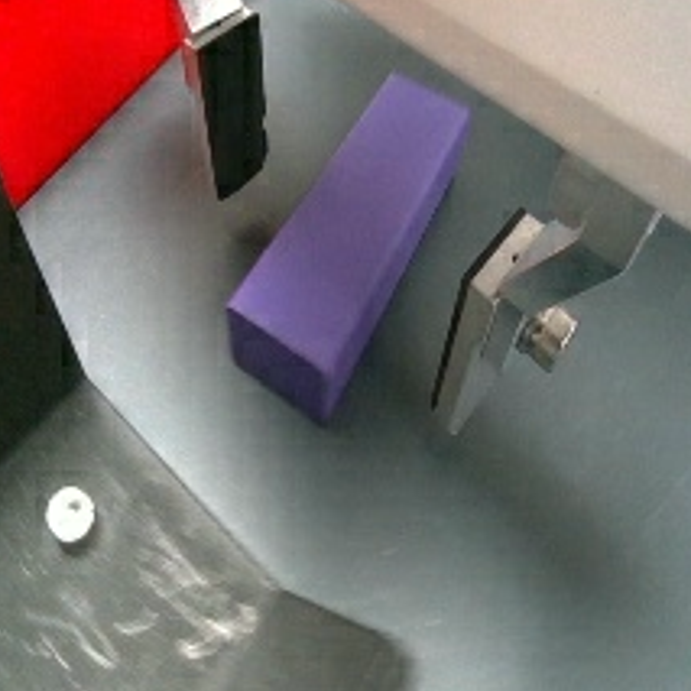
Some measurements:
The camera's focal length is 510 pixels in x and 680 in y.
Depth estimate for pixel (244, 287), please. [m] 0.137 meters
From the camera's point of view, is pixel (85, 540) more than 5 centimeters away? yes
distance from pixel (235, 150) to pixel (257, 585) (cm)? 10.2 centimeters
